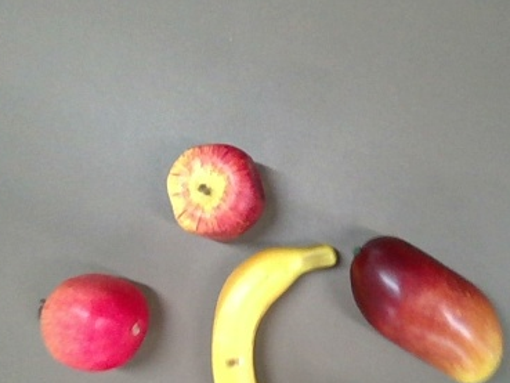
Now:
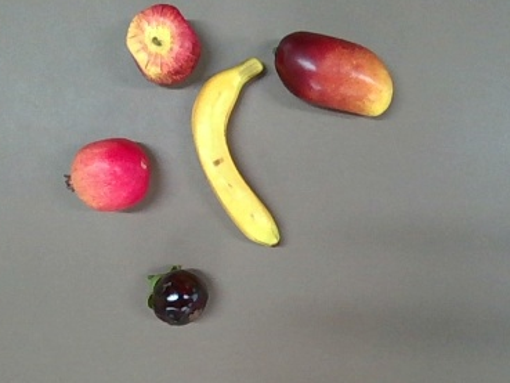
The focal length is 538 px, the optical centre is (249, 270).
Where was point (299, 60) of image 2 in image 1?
[384, 275]
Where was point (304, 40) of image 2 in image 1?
[400, 254]
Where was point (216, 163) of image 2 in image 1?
[230, 363]
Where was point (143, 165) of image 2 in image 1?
[135, 329]
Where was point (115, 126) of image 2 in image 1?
[127, 258]
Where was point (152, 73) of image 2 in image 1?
[185, 226]
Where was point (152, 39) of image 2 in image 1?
[200, 186]
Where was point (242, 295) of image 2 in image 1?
out of view
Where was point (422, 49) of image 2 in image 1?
out of view
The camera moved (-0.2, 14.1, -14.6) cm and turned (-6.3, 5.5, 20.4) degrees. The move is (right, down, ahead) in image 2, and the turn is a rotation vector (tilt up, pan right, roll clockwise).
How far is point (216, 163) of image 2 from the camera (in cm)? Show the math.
Same point in image 1: (230, 363)
Lens distortion: small
Without the rotation = (230, 363) rotated by (6.3, -5.5, -20.4) degrees = (203, 314)
Parallax in y = 314 - 163 = 151 px
Pixels from centre = 314 - 270 = 44 px
Depth = (focal length * move down - pixels from centre * move ahead) / parallax = (538 * 14.1 - 44 * (-14.6)) / 151 = (7585.8 - (-642.4)) / 151 = 8228.2 / 151 = 54.5 cm
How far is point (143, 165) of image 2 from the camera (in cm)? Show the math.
Same point in image 1: (135, 329)
Lens distortion: small
Without the rotation = (135, 329) rotated by (6.3, -5.5, -20.4) degrees = (100, 317)
Parallax in y = 317 - 165 = 152 px
Pixels from centre = 317 - 270 = 47 px
Depth = (focal length * move down - pixels from centre * move ahead) / parallax = (538 * 14.1 - 47 * (-14.6)) / 152 = (7585.8 - (-686.2)) / 152 = 8272 / 152 = 54.4 cm
